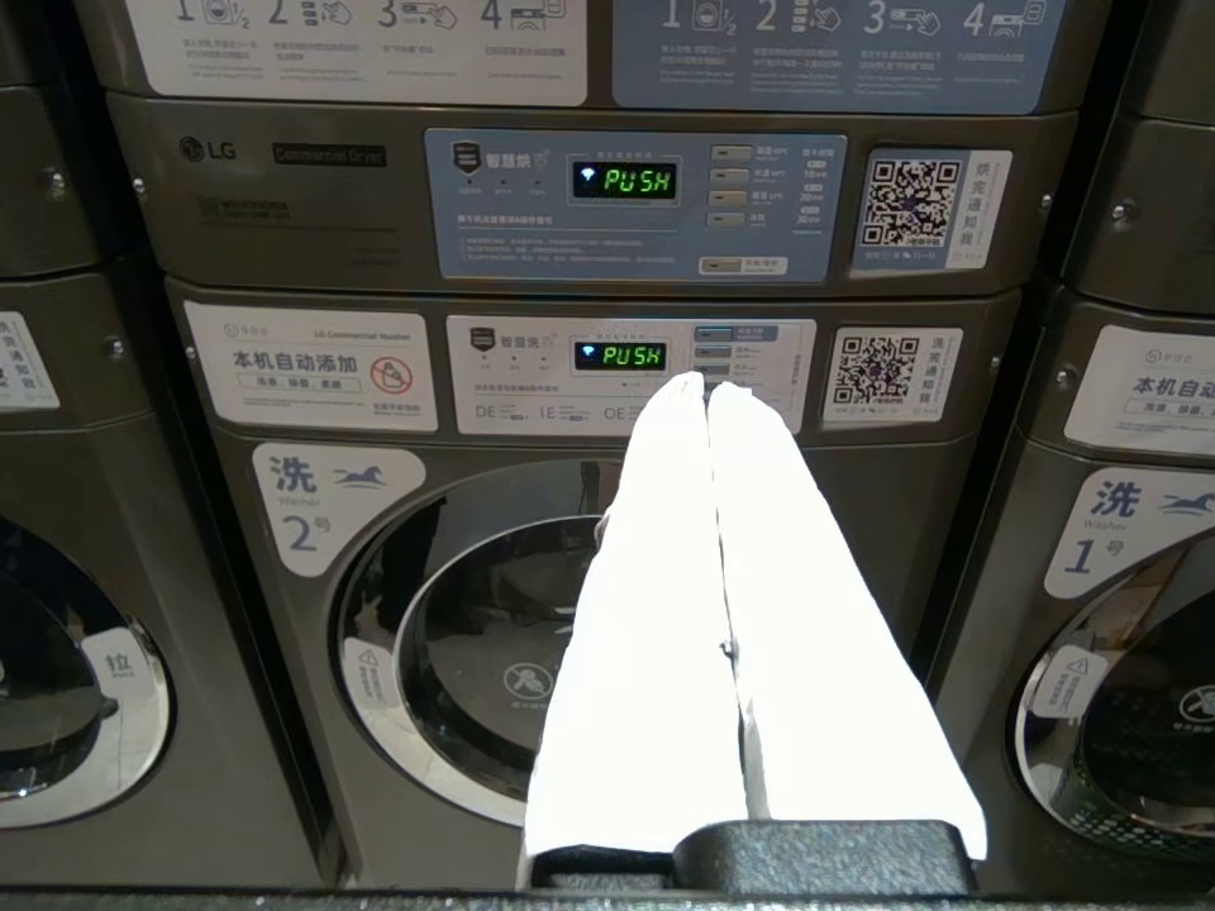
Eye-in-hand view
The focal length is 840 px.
Am I right that the QR sticker at (x=908, y=194) is wider than 10 centimeters?
Options: Yes | No
No
Checking: how far is the white instruction label at (x=1182, y=394) from my camera right now?
Options: 107.2 centimeters | 65.1 centimeters
65.1 centimeters
Roughly how far is the QR sticker at (x=908, y=194) from the white instruction label at (x=1182, y=394) in the actual scene?
Options: 28.2 centimeters | 52.5 centimeters | 97.8 centimeters | 15.2 centimeters
28.2 centimeters
